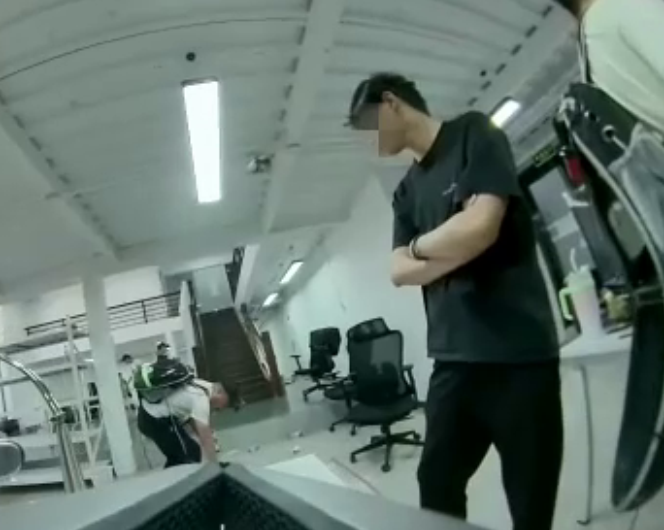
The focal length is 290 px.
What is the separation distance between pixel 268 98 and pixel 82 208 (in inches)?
73.70

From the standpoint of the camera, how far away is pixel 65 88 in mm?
1178

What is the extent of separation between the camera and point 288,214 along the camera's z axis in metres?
3.748

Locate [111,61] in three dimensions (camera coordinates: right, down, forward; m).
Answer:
(-1.104, -1.249, 1.234)

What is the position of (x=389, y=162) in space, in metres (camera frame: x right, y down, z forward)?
(0.666, -1.145, 3.451)

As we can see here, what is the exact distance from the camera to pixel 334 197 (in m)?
3.755

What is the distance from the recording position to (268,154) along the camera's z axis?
2626mm

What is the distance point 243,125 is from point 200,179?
1.936 feet

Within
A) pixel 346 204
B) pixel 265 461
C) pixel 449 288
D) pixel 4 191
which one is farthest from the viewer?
pixel 346 204

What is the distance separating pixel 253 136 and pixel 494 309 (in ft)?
7.413

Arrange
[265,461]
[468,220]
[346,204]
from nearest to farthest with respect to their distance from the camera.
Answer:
[468,220] < [265,461] < [346,204]

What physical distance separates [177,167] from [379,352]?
2358 mm

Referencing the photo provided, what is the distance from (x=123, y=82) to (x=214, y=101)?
0.639m

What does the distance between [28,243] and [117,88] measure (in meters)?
2.113

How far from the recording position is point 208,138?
66.21 inches

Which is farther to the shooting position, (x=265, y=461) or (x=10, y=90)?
(x=265, y=461)

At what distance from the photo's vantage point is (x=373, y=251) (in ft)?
12.263

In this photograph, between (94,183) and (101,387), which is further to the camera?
(101,387)

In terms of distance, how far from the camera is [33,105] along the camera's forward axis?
1.116 m

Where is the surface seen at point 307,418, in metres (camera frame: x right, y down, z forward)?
(-0.212, 1.887, 3.379)

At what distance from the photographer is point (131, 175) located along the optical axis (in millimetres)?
2080

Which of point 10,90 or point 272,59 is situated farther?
point 272,59

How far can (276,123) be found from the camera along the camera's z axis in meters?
2.341
